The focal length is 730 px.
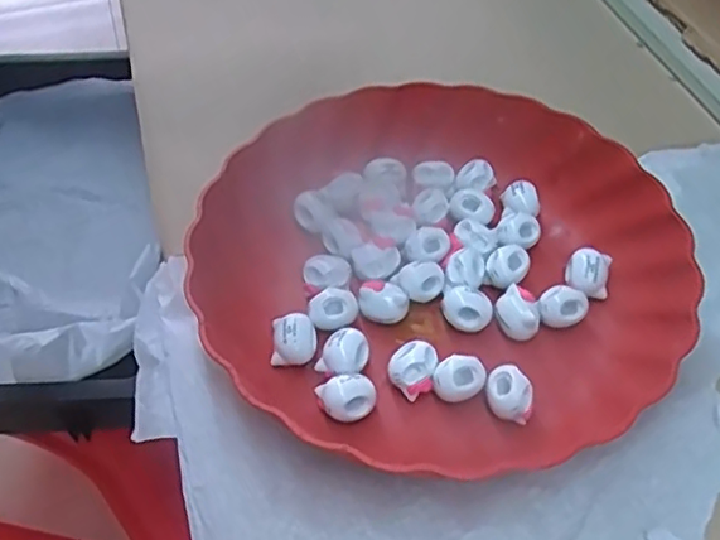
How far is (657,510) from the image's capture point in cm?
31.7

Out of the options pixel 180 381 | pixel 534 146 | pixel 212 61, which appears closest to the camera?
pixel 180 381

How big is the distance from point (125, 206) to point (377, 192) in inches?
17.86

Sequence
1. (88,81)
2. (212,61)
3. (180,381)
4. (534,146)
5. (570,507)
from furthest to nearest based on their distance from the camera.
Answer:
(88,81) > (212,61) > (534,146) > (180,381) > (570,507)

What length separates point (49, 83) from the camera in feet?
2.774

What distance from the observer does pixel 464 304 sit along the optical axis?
0.367 m

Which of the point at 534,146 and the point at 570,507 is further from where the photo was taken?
the point at 534,146

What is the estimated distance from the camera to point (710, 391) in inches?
13.65

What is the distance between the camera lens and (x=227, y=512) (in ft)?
1.007

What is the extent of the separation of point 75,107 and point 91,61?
6.9 cm

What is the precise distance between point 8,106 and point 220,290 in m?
0.652

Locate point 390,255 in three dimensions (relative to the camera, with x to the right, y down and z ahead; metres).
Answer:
(0.016, -0.008, 0.391)

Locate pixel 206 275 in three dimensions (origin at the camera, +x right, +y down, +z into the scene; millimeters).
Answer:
(-76, 3, 359)

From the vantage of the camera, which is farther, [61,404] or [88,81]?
[88,81]

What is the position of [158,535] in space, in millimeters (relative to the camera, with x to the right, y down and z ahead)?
(-255, 336, 912)

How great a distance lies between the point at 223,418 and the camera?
0.333 m

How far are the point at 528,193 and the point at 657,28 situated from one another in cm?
22.4

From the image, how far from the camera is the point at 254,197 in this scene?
408 millimetres

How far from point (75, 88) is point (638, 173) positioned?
2.268 ft

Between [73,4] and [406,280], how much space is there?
2.216 m

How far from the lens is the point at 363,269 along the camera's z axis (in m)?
0.388

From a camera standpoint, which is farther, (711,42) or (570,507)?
(711,42)

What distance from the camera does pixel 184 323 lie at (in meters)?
0.365
